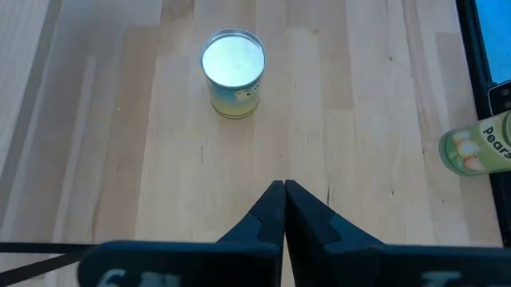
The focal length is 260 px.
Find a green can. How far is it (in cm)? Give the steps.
Position in the image: (474, 147)
Endpoints: (474, 125), (480, 174)
Apparent size = sqrt((480 - 474)**2 + (174 - 125)**2) = 49 px
Physical size ~ 6.3 cm
Distance = focal length * physical size / apparent size = 260 * 6.3 / 49 = 33.4 cm
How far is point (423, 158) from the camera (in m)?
0.356
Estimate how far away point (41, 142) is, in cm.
32.8
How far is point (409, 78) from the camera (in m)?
0.384
